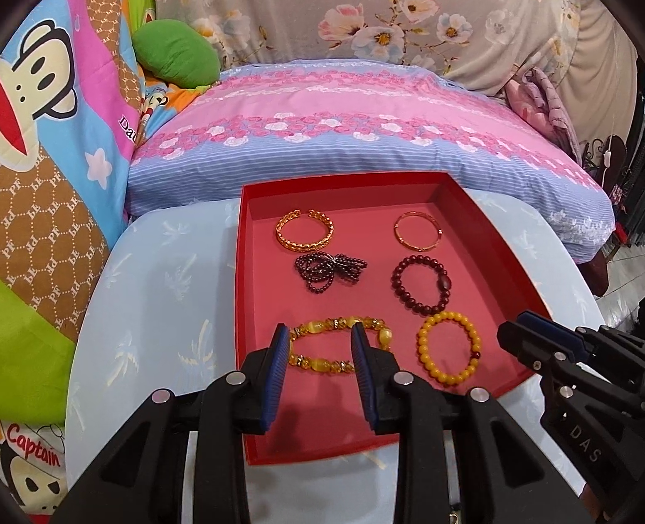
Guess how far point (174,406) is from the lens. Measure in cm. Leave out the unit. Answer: 6.2
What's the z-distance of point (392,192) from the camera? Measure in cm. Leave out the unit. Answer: 28.4
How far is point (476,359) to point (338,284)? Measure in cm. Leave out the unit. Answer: 14.0
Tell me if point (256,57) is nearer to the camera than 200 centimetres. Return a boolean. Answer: true
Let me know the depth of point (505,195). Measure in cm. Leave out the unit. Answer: 34.1
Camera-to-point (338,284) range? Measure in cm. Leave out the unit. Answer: 22.8
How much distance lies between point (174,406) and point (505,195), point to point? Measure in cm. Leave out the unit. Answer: 47.9
